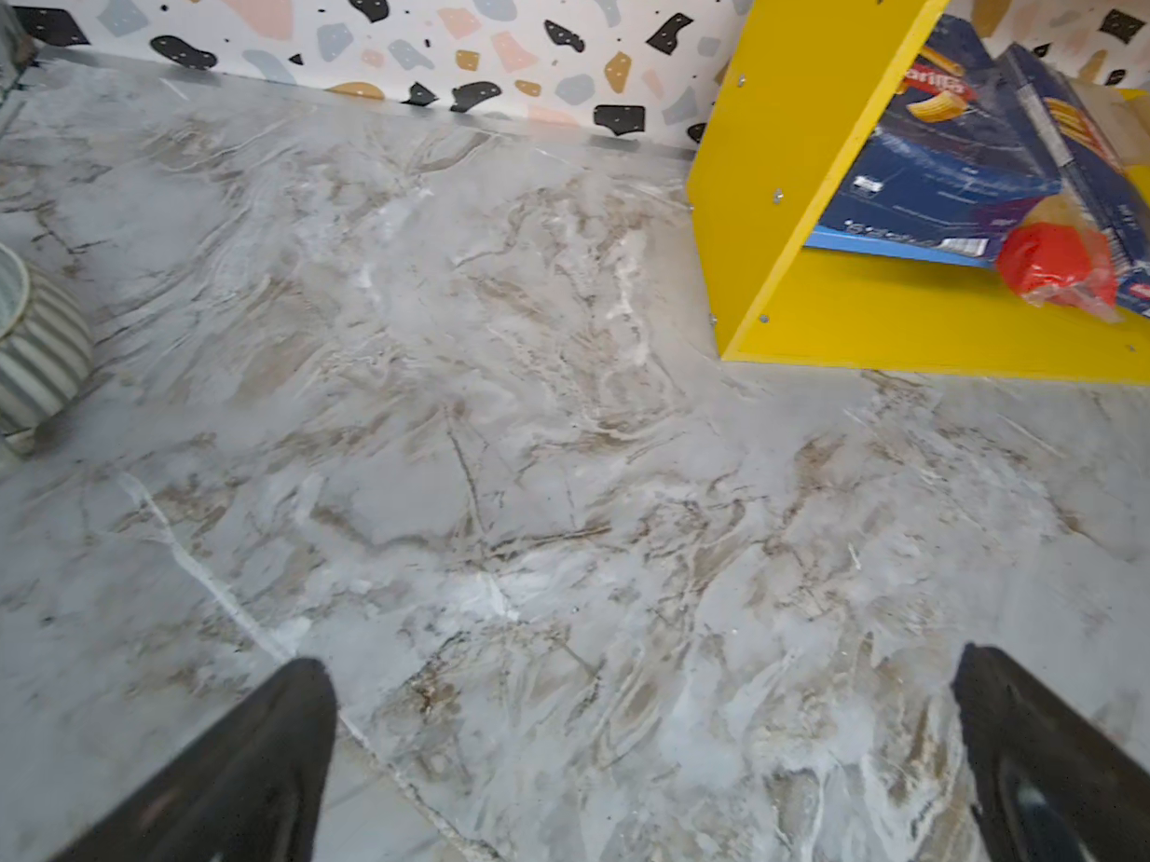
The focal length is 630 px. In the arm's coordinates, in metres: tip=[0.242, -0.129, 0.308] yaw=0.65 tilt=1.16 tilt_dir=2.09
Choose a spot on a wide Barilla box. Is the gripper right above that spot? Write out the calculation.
Wide Barilla box: pixel (955, 170)
Going straight down, the gripper lands at: (479, 827)
Offset right in the image ≈ 0.218 m
Offset up in the image ≈ 0.287 m
Image right, in the arm's axes = (cos(yaw), sin(yaw)) = (cos(0.65), sin(0.65)) = (0.796, 0.605)
Image up, in the arm's axes = (-sin(yaw), cos(yaw)) = (-0.605, 0.796)
Move = offset right × image right + offset up × image up = 0.218 × (0.796, 0.605) + 0.287 × (-0.605, 0.796) = (0.000, 0.360) m
New position = tip + move = (0.242, -0.129) + (0.000, 0.360) = (0.242, 0.231) m
Distance to move = √(0.000² + 0.360²) = 0.360 m
Lined up (within 0.02 m)? 0.360 ≥ 0.02, so no
